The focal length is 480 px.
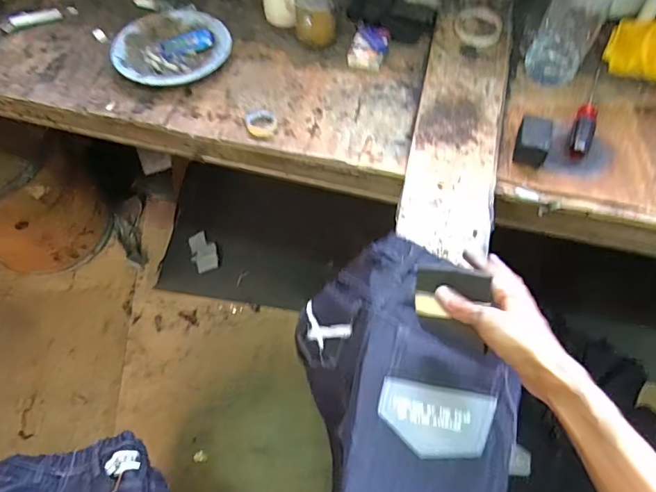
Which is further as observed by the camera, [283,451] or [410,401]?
[283,451]

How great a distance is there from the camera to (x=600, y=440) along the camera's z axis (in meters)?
0.36

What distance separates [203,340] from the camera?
1.52m

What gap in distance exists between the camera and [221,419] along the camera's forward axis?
1400 millimetres

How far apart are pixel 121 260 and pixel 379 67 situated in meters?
1.18

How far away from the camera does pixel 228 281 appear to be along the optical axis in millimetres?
1564

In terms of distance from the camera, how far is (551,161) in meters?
0.74

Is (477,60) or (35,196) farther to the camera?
(35,196)

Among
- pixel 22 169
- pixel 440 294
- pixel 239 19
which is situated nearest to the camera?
pixel 440 294

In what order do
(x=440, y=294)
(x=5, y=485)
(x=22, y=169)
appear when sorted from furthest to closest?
(x=22, y=169)
(x=5, y=485)
(x=440, y=294)

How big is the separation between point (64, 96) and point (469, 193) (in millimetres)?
676

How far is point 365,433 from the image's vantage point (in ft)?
1.66

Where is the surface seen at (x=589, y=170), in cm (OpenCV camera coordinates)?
(39.7, -11.4, 73.0)

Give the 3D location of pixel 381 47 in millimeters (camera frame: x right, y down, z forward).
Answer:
(96, -354, 858)

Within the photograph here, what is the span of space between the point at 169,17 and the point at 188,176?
808 millimetres

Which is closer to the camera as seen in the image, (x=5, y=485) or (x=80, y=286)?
(x=5, y=485)

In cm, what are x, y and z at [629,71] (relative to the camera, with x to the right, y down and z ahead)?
(54.2, -31.3, 86.4)

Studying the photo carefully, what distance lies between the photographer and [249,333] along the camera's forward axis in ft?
4.97

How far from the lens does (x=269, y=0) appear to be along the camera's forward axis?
90.3cm

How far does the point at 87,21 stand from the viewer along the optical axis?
37.24 inches

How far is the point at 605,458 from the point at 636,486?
0.082 ft

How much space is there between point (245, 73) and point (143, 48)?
0.628ft

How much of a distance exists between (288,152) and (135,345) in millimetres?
1049
